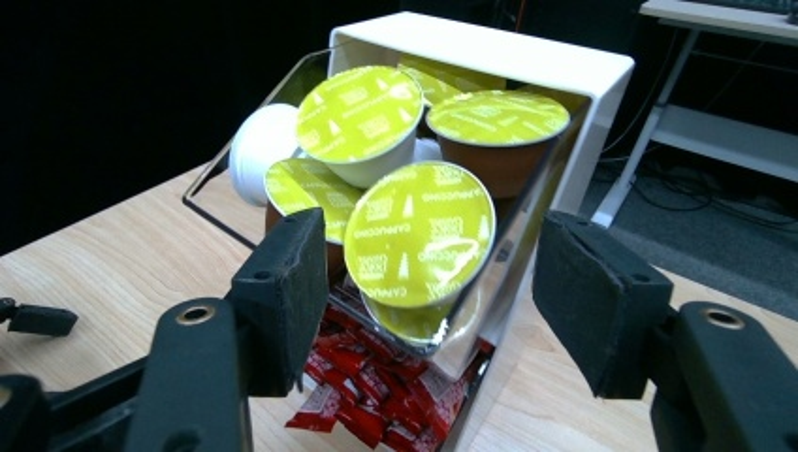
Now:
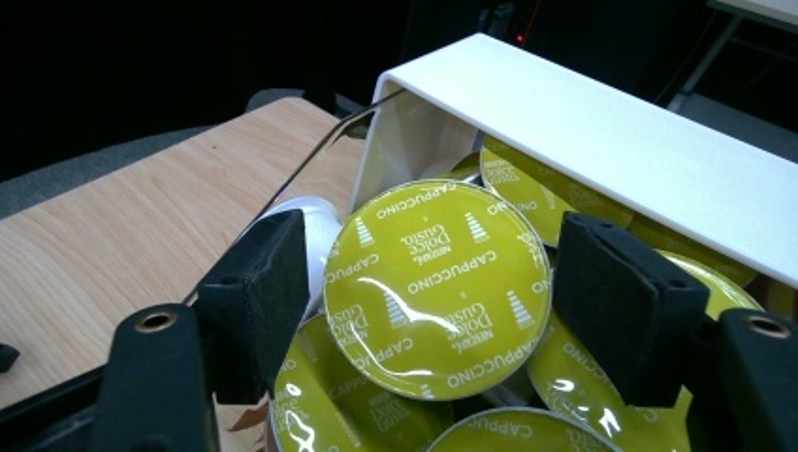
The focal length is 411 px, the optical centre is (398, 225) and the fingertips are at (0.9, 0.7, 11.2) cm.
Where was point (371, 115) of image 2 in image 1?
[329, 54]
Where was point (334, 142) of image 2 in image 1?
[303, 70]
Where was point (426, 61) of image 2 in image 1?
[368, 23]
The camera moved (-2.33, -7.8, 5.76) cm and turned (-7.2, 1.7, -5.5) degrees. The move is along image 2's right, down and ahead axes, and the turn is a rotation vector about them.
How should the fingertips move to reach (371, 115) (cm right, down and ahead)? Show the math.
Same point in image 1: (329, 54)
Lens distortion: small
With the camera's turn undone = (329, 54) rotated by (7.2, -1.7, 5.5) degrees = (332, -18)
Parallax in y = -18 - 115 = -133 px
Pixels from centre = -18 - 225 = -243 px
Depth = (focal length · move down - pixels from centre · move ahead) / parallax = (411 · (-7.8) - (-243) · 5.76) / (-133) = (-3205.8 - (-1399.68)) / (-133) = -1806.12 / (-133) = 13.6 cm
Right of the camera = (x - centre x) · depth / focal length = (371 - 398) · 13.6 / 411 = -0.9 cm
Down from the camera = (y - centre y) · depth / focal length = (115 - 225) · 13.6 / 411 = -3.6 cm
Offset = (right, down, depth) - fingertips = (-0.9, -3.6, 13.6) - (0.9, 0.7, 11.2) = (-1.8, -4.3, 2.4) cm
Between the fingers? no
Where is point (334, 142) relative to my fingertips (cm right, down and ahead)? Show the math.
Same point in image 1: (303, 70)
Lens distortion: small
With the camera's turn undone = (303, 70) rotated by (7.2, -1.7, 5.5) degrees = (303, -3)
Parallax in y = -3 - 142 = -145 px
Pixels from centre = -3 - 225 = -228 px
Depth = (focal length · move down - pixels from centre · move ahead) / parallax = (411 · (-7.8) - (-228) · 5.76) / (-145) = (-3205.8 - (-1313.28)) / (-145) = -1892.52 / (-145) = 13.1 cm
Right of the camera = (x - centre x) · depth / focal length = (334 - 398) · 13.1 / 411 = -2.0 cm
Down from the camera = (y - centre y) · depth / focal length = (142 - 225) · 13.1 / 411 = -2.6 cm
Offset = (right, down, depth) - fingertips = (-2.0, -2.6, 13.1) - (0.9, 0.7, 11.2) = (-2.9, -3.3, 1.9) cm
Between the fingers? no
